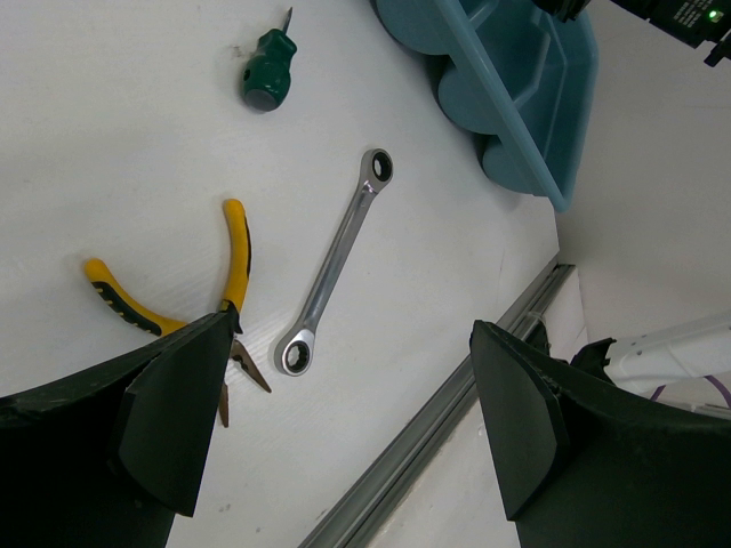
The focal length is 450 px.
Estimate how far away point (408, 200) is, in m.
0.48
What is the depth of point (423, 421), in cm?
51.5
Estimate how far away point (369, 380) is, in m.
0.44
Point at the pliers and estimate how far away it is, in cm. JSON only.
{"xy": [133, 313], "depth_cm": 26.6}
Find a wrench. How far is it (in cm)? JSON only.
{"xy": [292, 353], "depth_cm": 36.9}
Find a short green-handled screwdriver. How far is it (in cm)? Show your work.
Pixel: (265, 86)
Endpoints: (254, 53), (290, 62)
Size in pixels = sqrt((290 - 254)**2 + (62 - 53)**2) = 37 px
True size ~ 2.7 cm
Depth = focal length * true size / size in pixels = 450 * 2.7 / 37 = 32.8 cm
